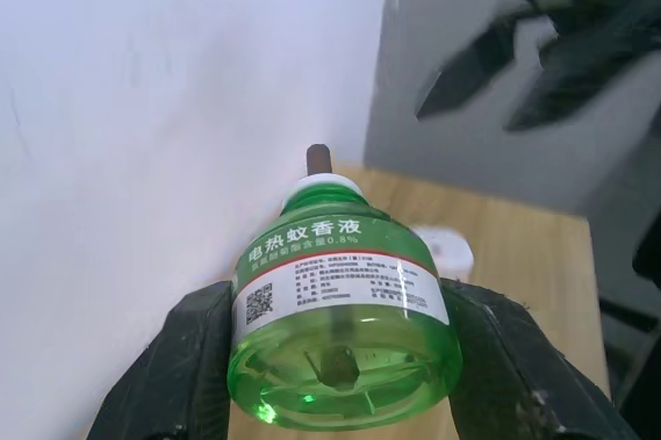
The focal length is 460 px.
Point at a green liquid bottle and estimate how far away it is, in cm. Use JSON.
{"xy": [340, 331], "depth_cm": 7.1}
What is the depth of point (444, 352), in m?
0.076
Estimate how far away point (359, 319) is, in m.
0.070
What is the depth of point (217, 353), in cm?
7.6
